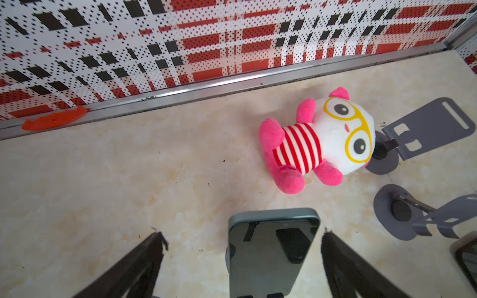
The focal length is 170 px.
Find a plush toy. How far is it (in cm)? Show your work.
Pixel: (327, 145)
Opposite edges: (266, 162), (373, 123)
Apparent size = sqrt((373 - 266)^2 + (162 - 123)^2) = 114 px
Actual size ≈ 17.5 cm
Distance = focal length * actual size / apparent size = 170 * 17.5 / 114 = 26.1 cm
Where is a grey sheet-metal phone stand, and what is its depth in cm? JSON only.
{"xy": [434, 126], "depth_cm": 24.2}
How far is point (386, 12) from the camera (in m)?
0.36
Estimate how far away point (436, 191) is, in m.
0.31
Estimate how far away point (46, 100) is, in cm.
32.9
